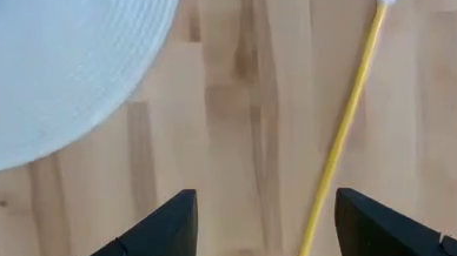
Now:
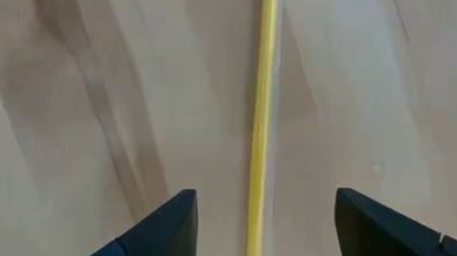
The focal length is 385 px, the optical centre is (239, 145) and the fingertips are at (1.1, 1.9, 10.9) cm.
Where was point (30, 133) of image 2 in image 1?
[215, 126]
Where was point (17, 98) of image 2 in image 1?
[214, 107]
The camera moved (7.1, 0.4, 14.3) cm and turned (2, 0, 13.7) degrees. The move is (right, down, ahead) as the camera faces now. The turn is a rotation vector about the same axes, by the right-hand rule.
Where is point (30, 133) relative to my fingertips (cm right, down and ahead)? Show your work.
Same point in image 1: (215, 126)
Lens distortion: small
Corrected for the turn = (215, 126) rotated by (-2, 0, -13.7) degrees = (213, 146)
Parallax in x = 213 - 30 = 183 px
Pixels from centre = 213 - 239 = -26 px
Depth = (focal length × move right - pixels from centre × move ahead) / parallax = (385 × 7.1 - (-26) × 14.3) / 183 = (2733.5 - (-371.8)) / 183 = 3105.3 / 183 = 17.0 cm
Right of the camera = (x - centre x) × depth / focal length = (30 - 239) × 17.0 / 385 = -9.2 cm
Down from the camera = (y - centre y) × depth / focal length = (133 - 145) × 17.0 / 385 = -0.5 cm
From the fingertips = (right, down, depth) - fingertips = (-9.2, -0.5, 17.0) - (1.1, 1.9, 10.9) = (-10.3, -2.4, 6.1) cm
Would closing now pinch that exact spot? no
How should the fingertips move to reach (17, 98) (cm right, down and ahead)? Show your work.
Same point in image 1: (214, 107)
Lens distortion: small
Corrected for the turn = (214, 107) rotated by (-2, 0, -13.7) degrees = (207, 127)
Parallax in x = 207 - 17 = 190 px
Pixels from centre = 207 - 239 = -32 px
Depth = (focal length × move right - pixels from centre × move ahead) / parallax = (385 × 7.1 - (-32) × 14.3) / 190 = (2733.5 - (-457.6)) / 190 = 3191.1 / 190 = 16.8 cm
Right of the camera = (x - centre x) × depth / focal length = (17 - 239) × 16.8 / 385 = -9.7 cm
Down from the camera = (y - centre y) × depth / focal length = (98 - 145) × 16.8 / 385 = -2.1 cm
From the fingertips = (right, down, depth) - fingertips = (-9.7, -2.1, 16.8) - (1.1, 1.9, 10.9) = (-10.8, -4.0, 5.9) cm
Would closing now pinch that exact spot? no
